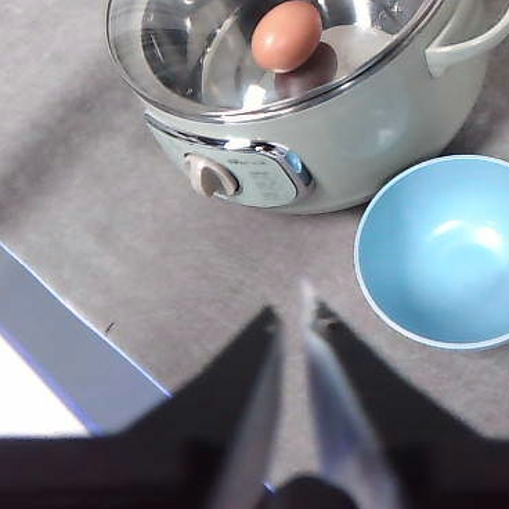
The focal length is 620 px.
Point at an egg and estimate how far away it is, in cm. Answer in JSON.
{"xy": [288, 32], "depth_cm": 43.6}
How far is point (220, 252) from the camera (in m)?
0.471
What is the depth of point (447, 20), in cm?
34.7
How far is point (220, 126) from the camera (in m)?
0.356
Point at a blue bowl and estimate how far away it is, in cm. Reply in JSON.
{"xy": [462, 246], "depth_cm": 40.1}
